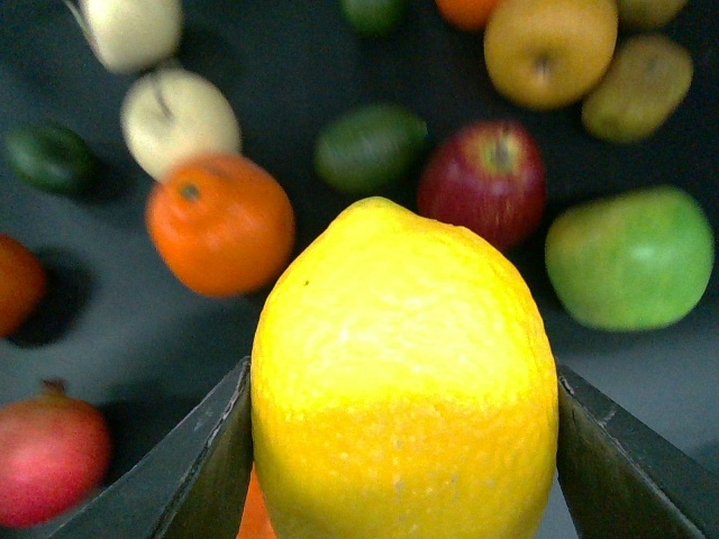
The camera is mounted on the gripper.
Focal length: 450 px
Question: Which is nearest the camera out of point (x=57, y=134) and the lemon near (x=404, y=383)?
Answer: lemon near (x=404, y=383)

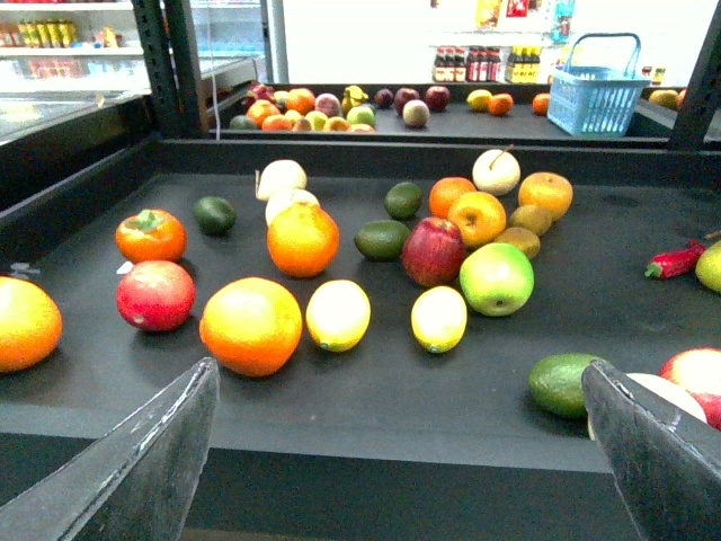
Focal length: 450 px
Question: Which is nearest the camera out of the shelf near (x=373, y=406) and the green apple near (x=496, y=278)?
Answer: shelf

